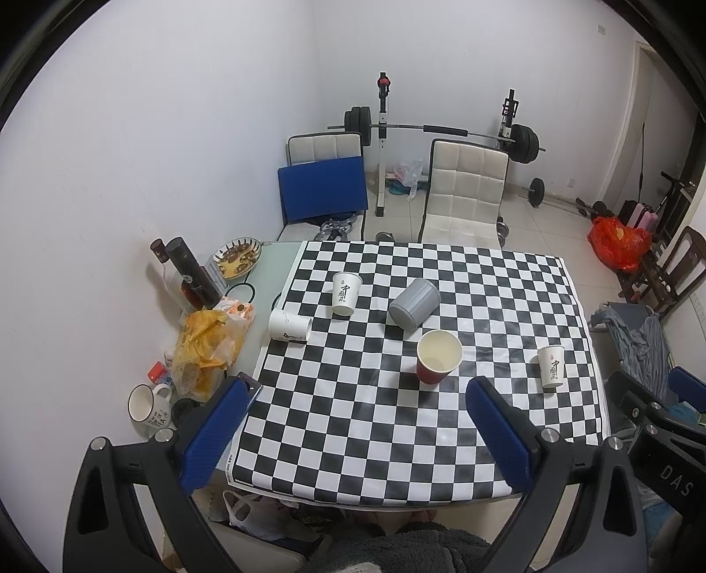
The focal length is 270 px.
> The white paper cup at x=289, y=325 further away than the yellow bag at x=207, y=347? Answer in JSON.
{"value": true}
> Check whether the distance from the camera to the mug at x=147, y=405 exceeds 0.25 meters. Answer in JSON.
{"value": true}
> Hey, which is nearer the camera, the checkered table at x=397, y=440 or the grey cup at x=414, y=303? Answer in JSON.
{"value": "checkered table"}
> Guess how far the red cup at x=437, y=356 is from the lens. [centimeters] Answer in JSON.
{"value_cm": 48.2}
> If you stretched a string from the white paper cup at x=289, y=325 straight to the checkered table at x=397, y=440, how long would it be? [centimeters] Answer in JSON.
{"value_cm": 33.4}
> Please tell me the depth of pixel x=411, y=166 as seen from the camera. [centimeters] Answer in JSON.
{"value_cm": 212.1}
